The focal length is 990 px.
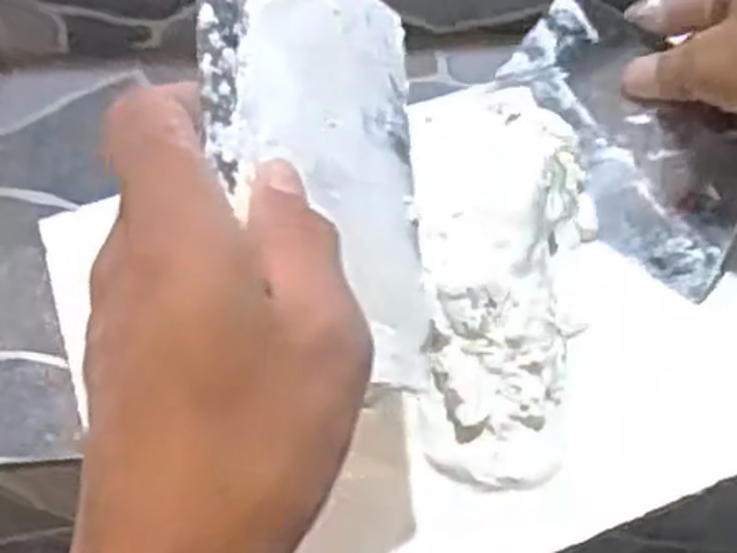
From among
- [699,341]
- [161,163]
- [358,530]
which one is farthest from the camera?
[699,341]

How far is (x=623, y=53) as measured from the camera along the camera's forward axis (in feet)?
1.465

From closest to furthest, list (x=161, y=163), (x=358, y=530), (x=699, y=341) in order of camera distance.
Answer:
(x=161, y=163) < (x=358, y=530) < (x=699, y=341)

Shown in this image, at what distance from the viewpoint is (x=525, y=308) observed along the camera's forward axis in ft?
1.235

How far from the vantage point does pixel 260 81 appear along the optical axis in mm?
297

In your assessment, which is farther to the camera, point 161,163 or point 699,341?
point 699,341

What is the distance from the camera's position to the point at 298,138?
0.991ft

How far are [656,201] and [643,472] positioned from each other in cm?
12.5

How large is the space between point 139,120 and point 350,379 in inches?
3.37

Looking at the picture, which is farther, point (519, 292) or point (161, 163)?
point (519, 292)

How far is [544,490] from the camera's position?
371mm

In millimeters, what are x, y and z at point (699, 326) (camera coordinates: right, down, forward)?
(140, 21, 412)

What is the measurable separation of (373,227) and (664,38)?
0.192m

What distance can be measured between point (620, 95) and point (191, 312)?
0.284 m

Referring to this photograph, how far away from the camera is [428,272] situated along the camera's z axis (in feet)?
1.255

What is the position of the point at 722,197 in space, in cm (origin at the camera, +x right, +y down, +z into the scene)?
(15.3, -3.4, 41.7)

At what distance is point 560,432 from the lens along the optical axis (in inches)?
15.11

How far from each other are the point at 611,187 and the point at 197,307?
265 millimetres

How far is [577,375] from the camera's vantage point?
1.312 ft

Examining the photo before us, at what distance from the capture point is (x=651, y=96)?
1.417ft

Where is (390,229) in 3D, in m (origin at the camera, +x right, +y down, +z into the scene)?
(0.007, -0.016, 0.326)

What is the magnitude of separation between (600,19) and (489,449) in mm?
207
